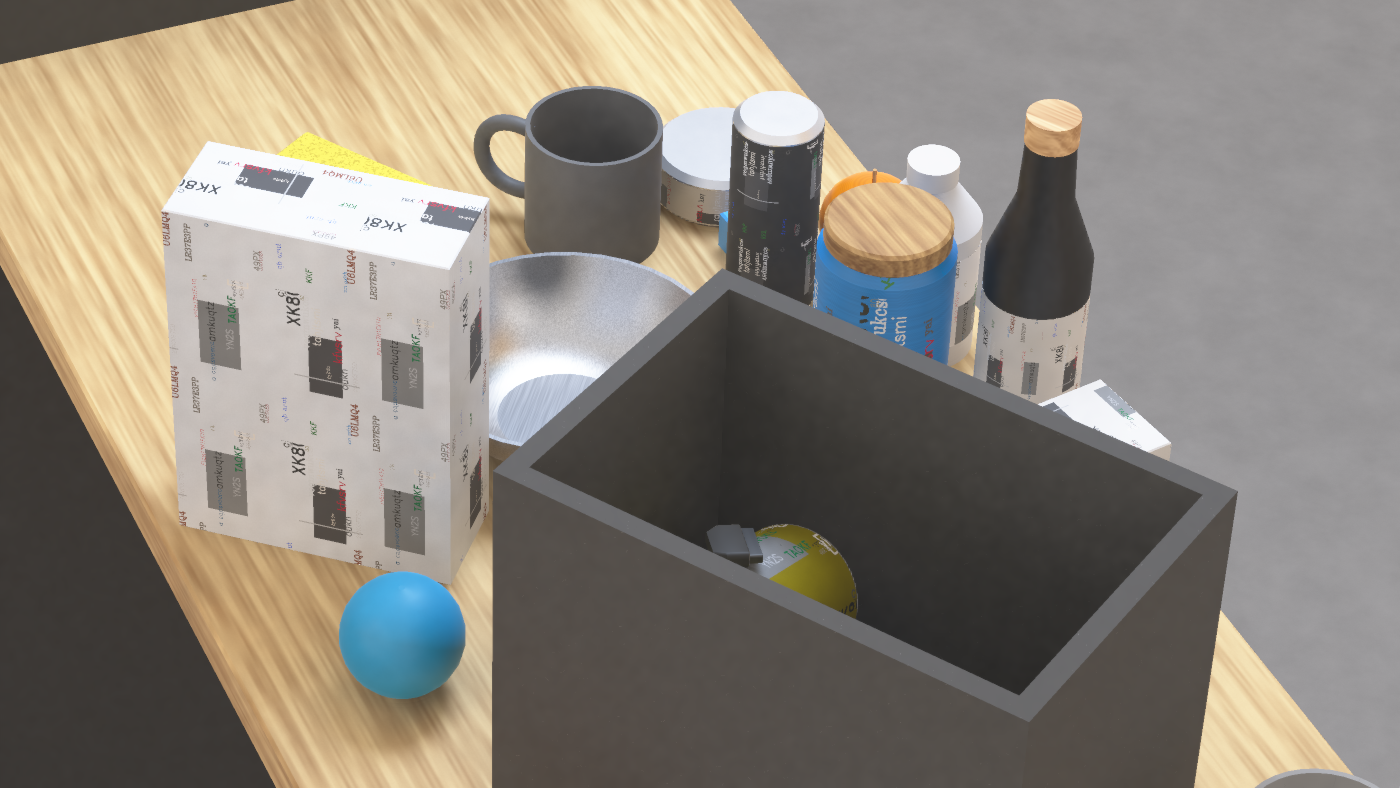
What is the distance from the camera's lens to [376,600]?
7.225ft

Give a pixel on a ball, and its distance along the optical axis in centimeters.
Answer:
[402, 635], 219.3 centimeters

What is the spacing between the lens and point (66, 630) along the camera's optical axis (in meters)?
2.989

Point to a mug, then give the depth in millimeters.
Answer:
(585, 172), 2481 millimeters

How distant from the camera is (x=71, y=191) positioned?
257.6 centimetres

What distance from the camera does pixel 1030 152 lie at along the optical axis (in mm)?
2277

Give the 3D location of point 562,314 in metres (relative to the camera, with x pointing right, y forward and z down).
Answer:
(-0.080, 2.460, -0.046)

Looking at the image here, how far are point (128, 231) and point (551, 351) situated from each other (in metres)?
0.283

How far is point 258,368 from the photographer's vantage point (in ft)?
7.385

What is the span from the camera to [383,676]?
2.201 meters

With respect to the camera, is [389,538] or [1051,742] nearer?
[1051,742]

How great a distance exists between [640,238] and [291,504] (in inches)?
12.92

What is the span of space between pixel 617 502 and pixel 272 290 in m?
0.223

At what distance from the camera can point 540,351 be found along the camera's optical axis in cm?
245.5

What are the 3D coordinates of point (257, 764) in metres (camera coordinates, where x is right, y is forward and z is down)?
(-0.329, 3.149, 0.275)

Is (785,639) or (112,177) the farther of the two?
(112,177)

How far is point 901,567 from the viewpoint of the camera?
219.7cm

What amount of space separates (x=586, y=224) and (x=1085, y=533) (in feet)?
1.655

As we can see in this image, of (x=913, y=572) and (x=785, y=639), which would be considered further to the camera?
(x=913, y=572)
